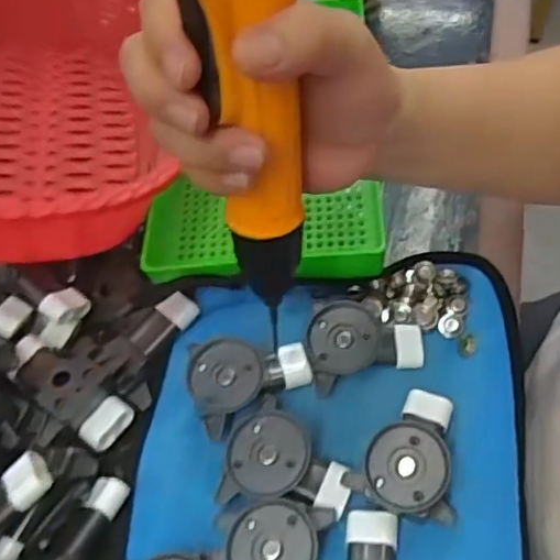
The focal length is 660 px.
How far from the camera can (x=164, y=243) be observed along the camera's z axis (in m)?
0.40

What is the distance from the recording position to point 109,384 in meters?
0.39

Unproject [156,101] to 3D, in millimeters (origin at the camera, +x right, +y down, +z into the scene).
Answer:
(-41, -60, 222)

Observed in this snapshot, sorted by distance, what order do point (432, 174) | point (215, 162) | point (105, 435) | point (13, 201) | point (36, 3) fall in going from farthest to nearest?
point (36, 3) → point (13, 201) → point (105, 435) → point (432, 174) → point (215, 162)

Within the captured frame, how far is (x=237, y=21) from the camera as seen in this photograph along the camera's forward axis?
203mm

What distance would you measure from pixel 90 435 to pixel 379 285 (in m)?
0.18

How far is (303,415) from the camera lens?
0.38 metres

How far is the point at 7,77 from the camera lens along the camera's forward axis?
506 mm

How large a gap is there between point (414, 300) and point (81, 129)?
26.7cm

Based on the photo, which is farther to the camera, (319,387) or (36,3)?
(36,3)

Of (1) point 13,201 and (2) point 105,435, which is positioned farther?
(1) point 13,201

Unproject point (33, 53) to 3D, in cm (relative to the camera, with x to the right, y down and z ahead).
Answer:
(-19.2, -17.9, 52.4)

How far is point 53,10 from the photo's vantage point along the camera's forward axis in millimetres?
518

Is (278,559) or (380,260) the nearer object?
(278,559)

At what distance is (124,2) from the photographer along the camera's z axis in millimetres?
521

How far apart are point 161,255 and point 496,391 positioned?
0.678 ft

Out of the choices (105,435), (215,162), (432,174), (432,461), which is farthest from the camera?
(105,435)

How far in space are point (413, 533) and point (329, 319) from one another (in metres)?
0.12

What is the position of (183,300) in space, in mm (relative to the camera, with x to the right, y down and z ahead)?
(-57, 11, 408)

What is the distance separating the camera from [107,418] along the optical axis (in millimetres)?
379

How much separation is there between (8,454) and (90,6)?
341 mm

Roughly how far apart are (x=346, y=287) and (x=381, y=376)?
0.204 feet

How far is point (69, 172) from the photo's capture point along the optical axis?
44.9cm
